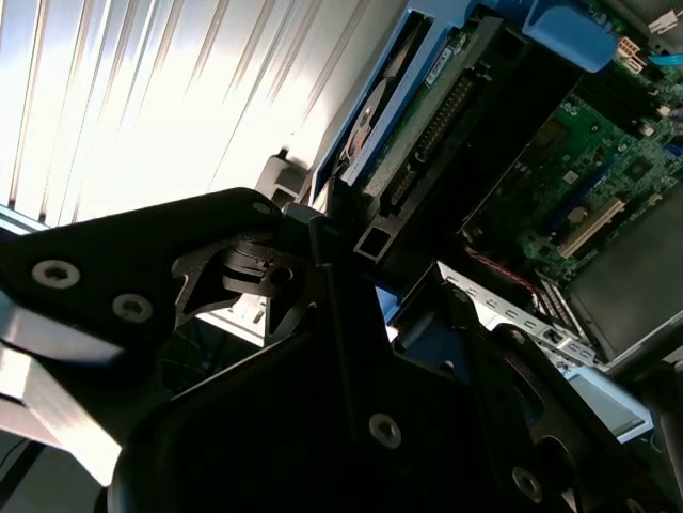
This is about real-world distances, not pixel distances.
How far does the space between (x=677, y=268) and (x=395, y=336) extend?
0.428 metres

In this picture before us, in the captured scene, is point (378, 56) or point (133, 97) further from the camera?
point (133, 97)

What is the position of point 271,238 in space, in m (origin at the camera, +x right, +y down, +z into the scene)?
(-0.018, -0.004, 0.114)

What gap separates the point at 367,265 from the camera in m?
0.123

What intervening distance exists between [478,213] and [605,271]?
166 millimetres

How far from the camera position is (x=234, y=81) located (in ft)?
1.475

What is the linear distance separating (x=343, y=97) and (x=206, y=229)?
394mm

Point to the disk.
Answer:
[422,102]

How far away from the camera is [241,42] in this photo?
429 mm

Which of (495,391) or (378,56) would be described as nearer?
(495,391)

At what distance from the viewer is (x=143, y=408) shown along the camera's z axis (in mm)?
66

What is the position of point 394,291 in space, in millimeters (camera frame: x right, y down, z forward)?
(16, 11, 128)

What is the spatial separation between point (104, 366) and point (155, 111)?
0.475 metres

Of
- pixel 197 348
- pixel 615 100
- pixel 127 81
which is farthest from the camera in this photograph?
pixel 197 348

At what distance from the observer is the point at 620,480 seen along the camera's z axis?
87 mm

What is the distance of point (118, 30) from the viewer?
43.0 cm

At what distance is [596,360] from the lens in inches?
16.05

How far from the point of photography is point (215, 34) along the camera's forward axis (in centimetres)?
42.7
